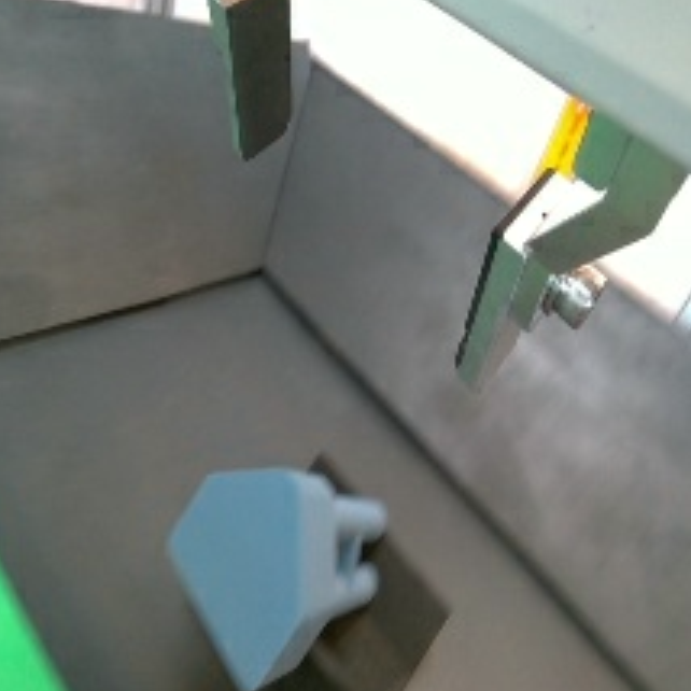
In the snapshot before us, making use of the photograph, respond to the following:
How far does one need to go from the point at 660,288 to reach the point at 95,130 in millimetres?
560

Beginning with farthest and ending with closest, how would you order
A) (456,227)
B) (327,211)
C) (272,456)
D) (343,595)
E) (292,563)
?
(327,211), (456,227), (272,456), (343,595), (292,563)

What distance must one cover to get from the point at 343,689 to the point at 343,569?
0.168ft

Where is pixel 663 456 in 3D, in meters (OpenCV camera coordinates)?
(0.257, 0.068, 0.417)

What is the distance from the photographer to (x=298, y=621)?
0.648ft

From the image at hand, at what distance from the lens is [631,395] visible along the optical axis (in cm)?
43.6

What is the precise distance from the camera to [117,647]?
0.276 metres

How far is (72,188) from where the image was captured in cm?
41.4

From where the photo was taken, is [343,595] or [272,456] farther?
[272,456]

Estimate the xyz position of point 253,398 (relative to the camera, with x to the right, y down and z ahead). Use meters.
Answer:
(-0.080, 0.035, 0.439)

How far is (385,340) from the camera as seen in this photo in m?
0.500

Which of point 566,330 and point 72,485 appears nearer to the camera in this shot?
point 72,485

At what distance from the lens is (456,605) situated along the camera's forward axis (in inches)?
14.75

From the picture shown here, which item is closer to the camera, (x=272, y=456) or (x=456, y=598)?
(x=456, y=598)

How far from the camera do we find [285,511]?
0.679 feet

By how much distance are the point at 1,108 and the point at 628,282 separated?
1.962 ft

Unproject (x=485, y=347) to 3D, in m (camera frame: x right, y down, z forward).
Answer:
(0.033, 0.000, 0.121)

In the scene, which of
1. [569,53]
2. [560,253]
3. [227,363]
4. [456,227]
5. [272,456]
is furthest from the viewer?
[456,227]

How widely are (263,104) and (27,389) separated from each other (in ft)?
0.998

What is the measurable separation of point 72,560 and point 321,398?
231mm

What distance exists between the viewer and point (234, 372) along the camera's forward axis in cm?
45.1

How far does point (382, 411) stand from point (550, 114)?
0.319 metres

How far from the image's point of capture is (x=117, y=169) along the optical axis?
0.444 meters
